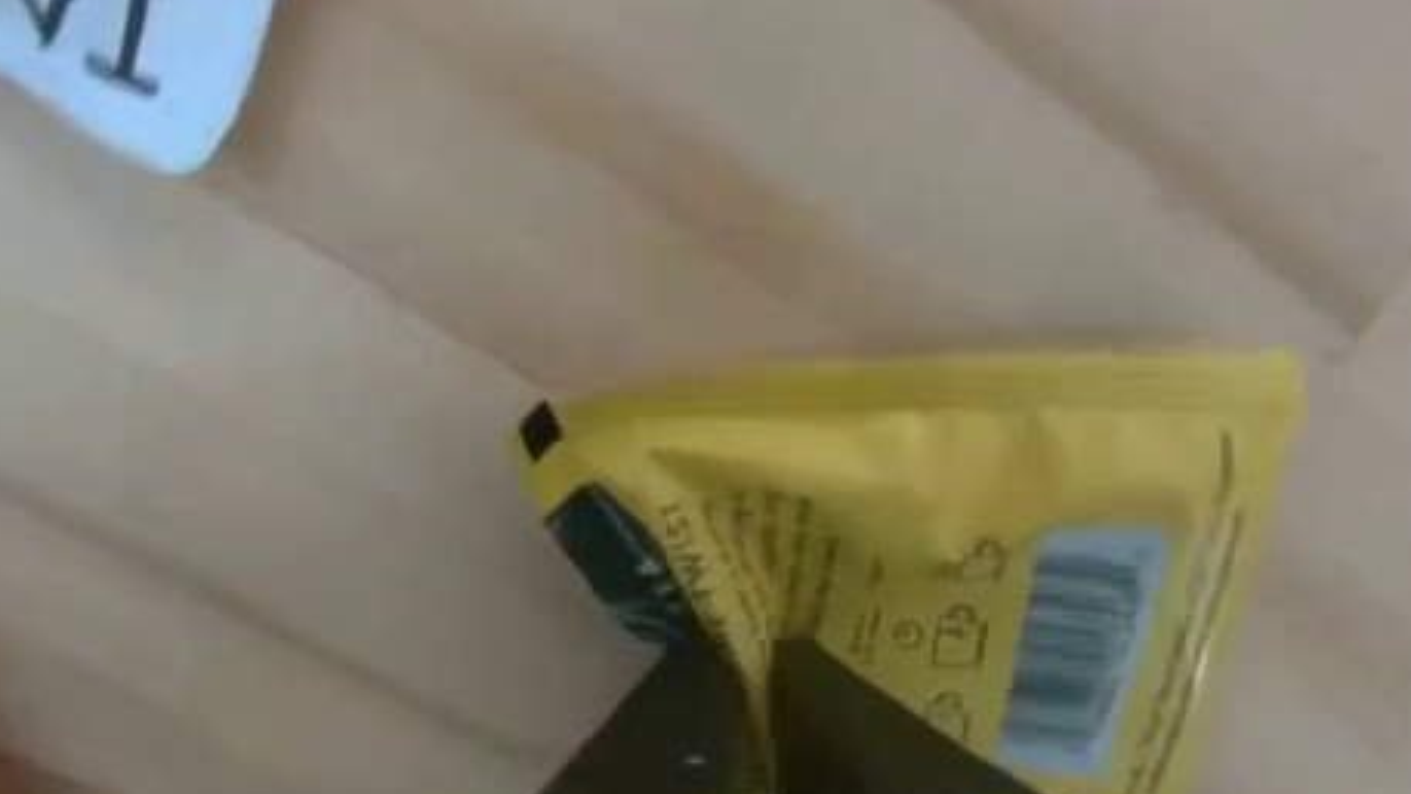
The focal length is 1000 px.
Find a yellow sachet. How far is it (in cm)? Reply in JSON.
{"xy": [980, 517], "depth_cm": 9.6}
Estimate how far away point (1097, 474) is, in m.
0.095
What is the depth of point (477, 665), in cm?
10.1
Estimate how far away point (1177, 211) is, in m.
0.095
